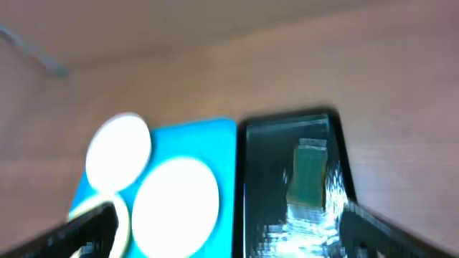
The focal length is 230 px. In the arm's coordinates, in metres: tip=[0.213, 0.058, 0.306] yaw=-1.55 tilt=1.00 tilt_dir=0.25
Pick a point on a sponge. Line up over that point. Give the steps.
Sponge: pixel (308, 175)
Spot straight below the gripper: (297, 251)
Error right in the image ≈ 0.035 m
Error up in the image ≈ 0.107 m
Image right, in the arm's axes = (cos(yaw), sin(yaw)) = (cos(-1.55), sin(-1.55)) = (0.021, -1.000)
Image up, in the arm's axes = (-sin(yaw), cos(yaw)) = (1.000, 0.021)
Move = error right · image right + error up · image up = 0.035 · (0.021, -1.000) + 0.107 · (1.000, 0.021) = (0.108, -0.033) m
Target = tip + move = (0.213, 0.058) + (0.108, -0.033) = (0.321, 0.025) m
Distance to move = √(0.108² + (-0.033)²) = 0.113 m
Lined up already (within 0.02 m)? 0.113 ≥ 0.02, so no
